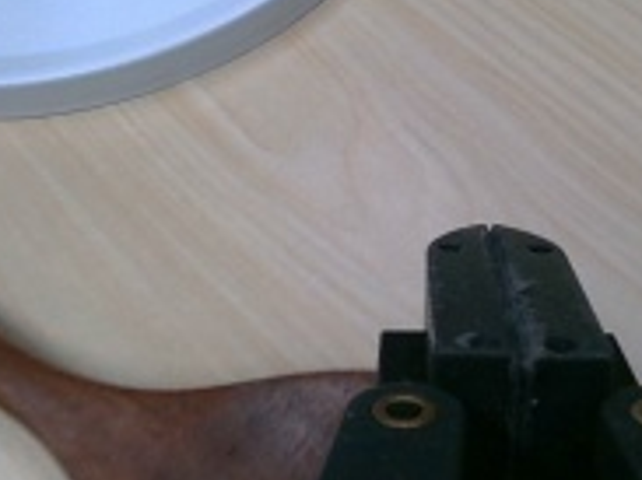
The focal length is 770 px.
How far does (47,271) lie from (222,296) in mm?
42

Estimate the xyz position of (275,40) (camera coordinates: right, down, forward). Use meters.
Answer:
(-0.012, -0.055, 0.212)

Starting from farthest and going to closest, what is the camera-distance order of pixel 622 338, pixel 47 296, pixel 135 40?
pixel 135 40 → pixel 47 296 → pixel 622 338

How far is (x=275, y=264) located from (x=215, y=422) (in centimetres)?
4.8

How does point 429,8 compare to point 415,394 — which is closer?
point 415,394

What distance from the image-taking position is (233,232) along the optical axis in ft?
0.596

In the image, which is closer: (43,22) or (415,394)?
(415,394)

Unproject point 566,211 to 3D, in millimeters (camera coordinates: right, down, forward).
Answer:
(57, -7, 173)

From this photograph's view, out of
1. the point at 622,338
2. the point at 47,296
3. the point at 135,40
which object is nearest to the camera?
the point at 622,338

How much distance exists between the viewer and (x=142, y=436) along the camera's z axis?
0.485 ft

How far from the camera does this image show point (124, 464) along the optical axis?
146 millimetres

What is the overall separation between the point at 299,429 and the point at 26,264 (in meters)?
0.087

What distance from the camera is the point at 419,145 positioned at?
0.188m

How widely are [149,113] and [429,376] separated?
14.6cm

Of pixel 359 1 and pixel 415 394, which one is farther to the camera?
pixel 359 1

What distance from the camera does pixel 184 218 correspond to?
185 mm

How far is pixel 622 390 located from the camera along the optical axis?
0.071 metres

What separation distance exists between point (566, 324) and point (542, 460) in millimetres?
14

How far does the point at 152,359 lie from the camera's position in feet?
0.551

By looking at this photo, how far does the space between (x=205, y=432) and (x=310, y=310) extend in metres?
0.040

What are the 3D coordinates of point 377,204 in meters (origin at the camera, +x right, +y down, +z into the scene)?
(0.014, -0.008, 0.181)

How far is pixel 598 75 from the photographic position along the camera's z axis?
0.632 feet

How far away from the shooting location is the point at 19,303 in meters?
0.179
